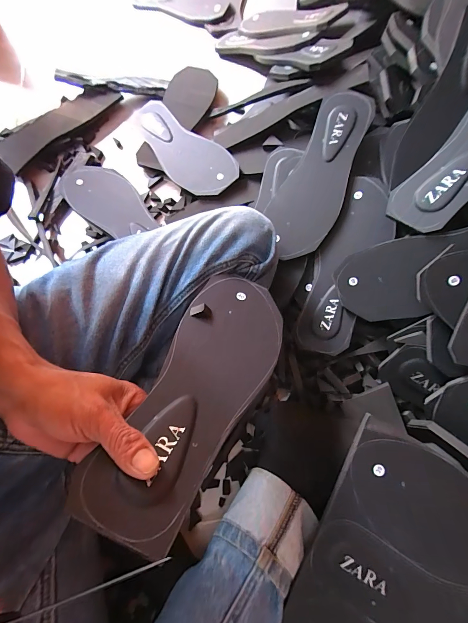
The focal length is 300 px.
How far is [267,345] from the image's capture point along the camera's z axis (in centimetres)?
30.3

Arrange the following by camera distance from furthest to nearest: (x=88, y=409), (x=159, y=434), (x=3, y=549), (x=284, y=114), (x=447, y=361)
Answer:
(x=284, y=114) → (x=447, y=361) → (x=3, y=549) → (x=159, y=434) → (x=88, y=409)

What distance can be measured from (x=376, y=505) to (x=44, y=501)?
333 millimetres

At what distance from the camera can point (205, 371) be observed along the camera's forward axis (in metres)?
0.272

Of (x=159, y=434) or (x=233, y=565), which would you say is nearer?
(x=159, y=434)

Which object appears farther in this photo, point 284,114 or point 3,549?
point 284,114

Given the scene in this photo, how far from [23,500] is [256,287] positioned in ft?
1.057

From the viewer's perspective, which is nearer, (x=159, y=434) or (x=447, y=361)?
(x=159, y=434)

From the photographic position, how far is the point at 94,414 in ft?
0.674

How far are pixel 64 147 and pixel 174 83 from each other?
0.828 feet

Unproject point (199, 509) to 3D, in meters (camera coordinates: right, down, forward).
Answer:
(-0.045, 0.261, 0.401)

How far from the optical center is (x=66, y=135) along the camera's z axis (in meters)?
0.586

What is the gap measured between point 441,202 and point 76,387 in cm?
42.5

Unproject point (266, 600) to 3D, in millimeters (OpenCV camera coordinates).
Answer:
(31, 278, 292)

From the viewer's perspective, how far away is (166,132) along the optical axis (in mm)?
564

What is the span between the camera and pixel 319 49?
48.9 centimetres

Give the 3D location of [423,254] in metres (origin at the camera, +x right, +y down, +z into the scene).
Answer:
(0.224, -0.068, 0.361)

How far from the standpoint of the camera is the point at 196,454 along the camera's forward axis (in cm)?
22.4

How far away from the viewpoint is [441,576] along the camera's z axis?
28.9cm

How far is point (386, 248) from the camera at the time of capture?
15.11 inches

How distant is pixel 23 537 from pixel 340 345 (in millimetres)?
402

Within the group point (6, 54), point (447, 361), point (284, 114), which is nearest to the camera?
point (447, 361)

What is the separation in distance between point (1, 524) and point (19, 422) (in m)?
0.162
